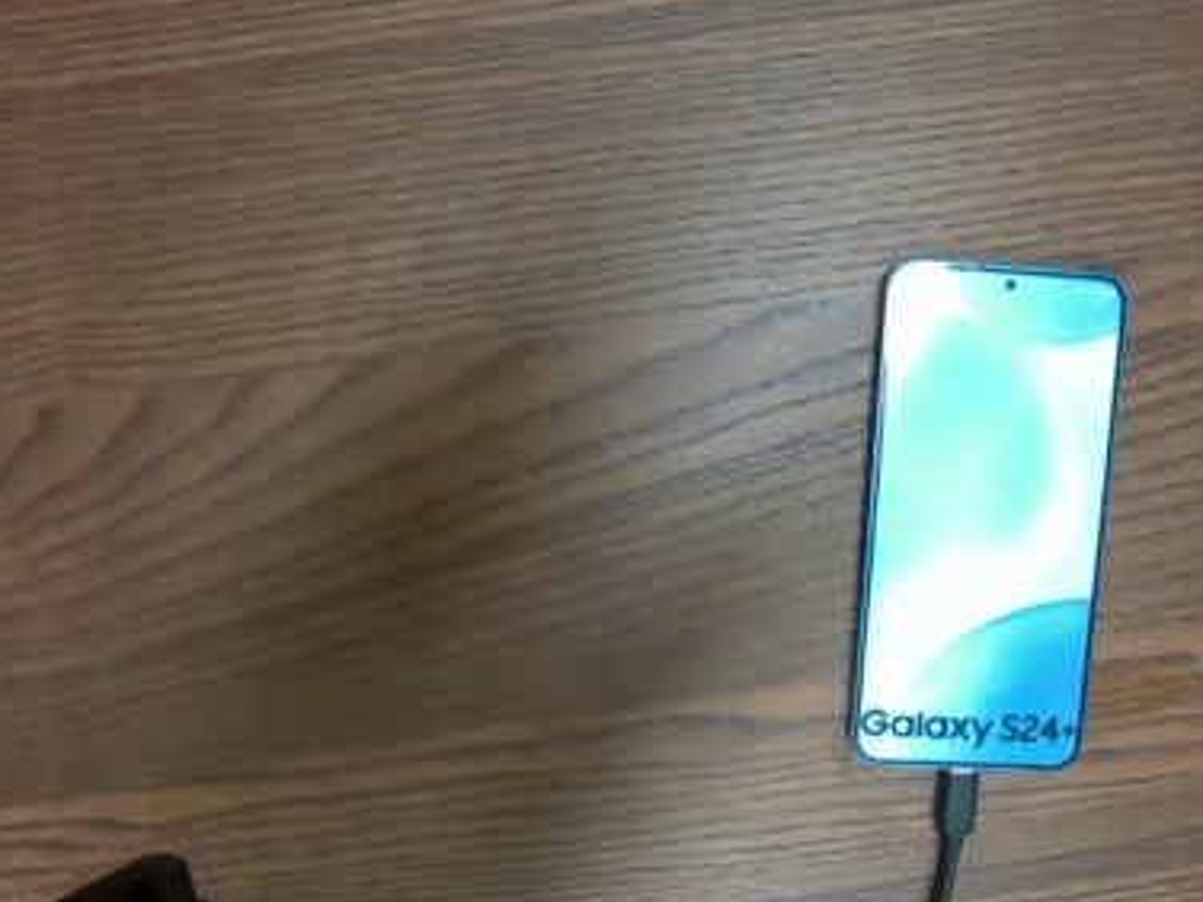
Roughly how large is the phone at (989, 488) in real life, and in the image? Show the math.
True size ~ 15.8 cm
Edge pixels: (966, 766), (1008, 266)
Size in the image = sqrt((1008 - 966)**2 + (766 - 266)**2) = 502 px
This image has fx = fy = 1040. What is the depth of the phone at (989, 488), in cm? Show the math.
Distance from the camera = focal length * true size / size in the image = 1040 * 15.8 / 502 = 32.7 cm
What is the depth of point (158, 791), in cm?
32.6
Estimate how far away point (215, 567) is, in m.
0.319
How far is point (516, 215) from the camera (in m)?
0.313
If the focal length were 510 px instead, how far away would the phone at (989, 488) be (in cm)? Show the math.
Distance from the camera = focal length * true size / size in the image = 510 * 15.8 / 502 = 16.1 cm
